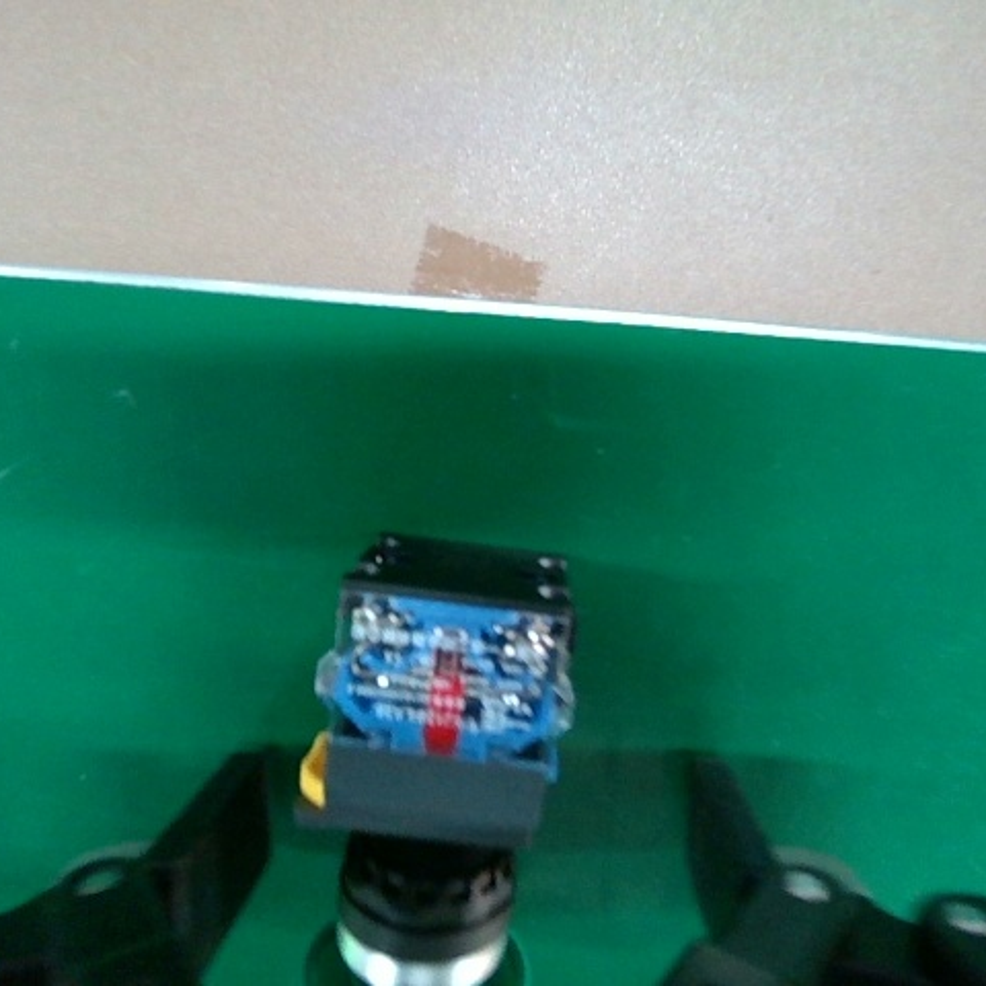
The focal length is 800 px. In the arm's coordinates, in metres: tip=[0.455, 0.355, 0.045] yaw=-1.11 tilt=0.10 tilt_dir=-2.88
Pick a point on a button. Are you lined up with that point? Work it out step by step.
Button: at (446, 689)
Spot straight below the gripper: (484, 785)
Gap right in the picture ~ 0.000 m
Gap up in the picture ~ 0.045 m
Picture right, in the arm's axes = (cos(yaw), sin(yaw)) = (cos(-1.11), sin(-1.11)) = (0.445, -0.896)
Picture up, in the arm's axes = (-sin(yaw), cos(yaw)) = (0.896, 0.445)
Move = gap right * picture right + gap up * picture up = 0.000 * (0.445, -0.896) + 0.045 * (0.896, 0.445) = (0.040, 0.020) m
Target = tip + move = (0.455, 0.355) + (0.040, 0.020) = (0.495, 0.375) m
Distance to move = sqrt(0.040**2 + 0.020**2) = 0.045 m
Lined up (within 0.02 m)? 0.045 >= 0.02, so no
